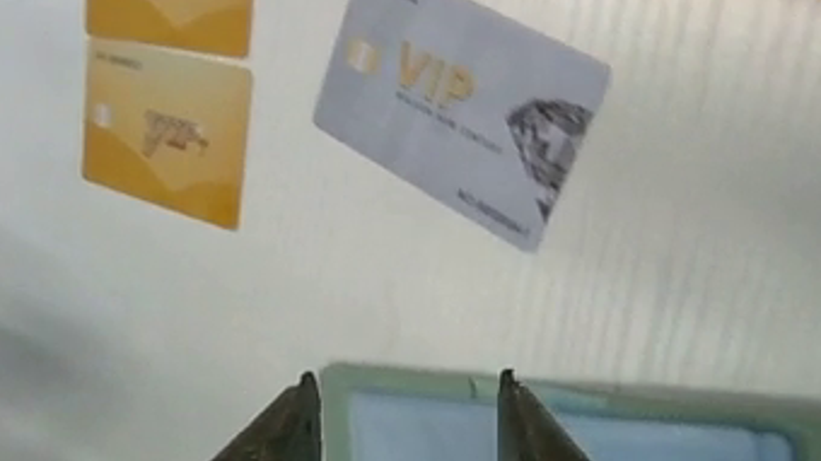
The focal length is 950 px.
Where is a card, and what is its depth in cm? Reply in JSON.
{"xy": [457, 97], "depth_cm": 26.0}
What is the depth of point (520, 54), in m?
0.25
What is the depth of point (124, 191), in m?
0.35
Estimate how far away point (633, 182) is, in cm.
23.5
